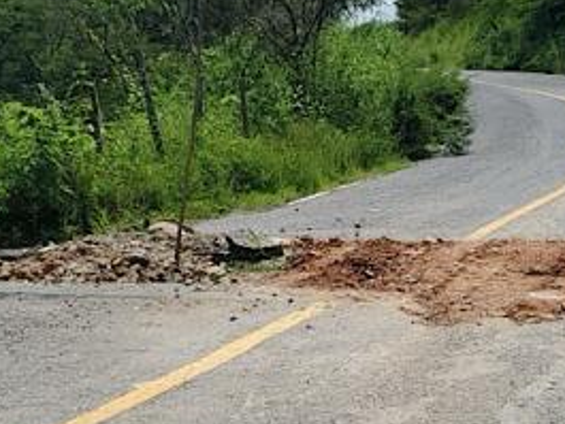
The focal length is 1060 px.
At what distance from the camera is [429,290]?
691 cm

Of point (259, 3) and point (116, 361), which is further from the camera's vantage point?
point (259, 3)

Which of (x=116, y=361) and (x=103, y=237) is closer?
(x=116, y=361)

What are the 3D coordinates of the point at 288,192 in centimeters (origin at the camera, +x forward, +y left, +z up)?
(1438, -9, 26)

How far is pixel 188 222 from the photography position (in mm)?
11858

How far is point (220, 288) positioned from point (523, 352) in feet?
8.47

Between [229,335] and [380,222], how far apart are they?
182 inches

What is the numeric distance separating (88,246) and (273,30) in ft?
36.1

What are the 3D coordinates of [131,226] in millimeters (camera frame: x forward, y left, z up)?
(10630, 1493, -150)

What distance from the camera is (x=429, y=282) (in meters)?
7.16

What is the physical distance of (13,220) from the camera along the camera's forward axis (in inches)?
422

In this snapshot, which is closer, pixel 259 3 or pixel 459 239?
pixel 459 239

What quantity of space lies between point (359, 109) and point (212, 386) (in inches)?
558

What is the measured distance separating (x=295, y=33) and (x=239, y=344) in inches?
548

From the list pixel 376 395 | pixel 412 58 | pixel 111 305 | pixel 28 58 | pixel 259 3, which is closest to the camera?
pixel 376 395

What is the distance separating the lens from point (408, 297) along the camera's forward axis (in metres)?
6.79

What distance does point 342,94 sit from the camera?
62.4 feet

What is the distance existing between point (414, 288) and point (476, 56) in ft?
133

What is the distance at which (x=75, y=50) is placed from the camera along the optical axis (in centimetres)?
2699

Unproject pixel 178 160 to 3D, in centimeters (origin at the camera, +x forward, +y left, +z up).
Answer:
(1392, 135, 66)

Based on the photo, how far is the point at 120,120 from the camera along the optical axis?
680 inches

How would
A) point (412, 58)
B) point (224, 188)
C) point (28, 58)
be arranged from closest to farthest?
point (224, 188) < point (412, 58) < point (28, 58)

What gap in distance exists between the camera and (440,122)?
20.4 m
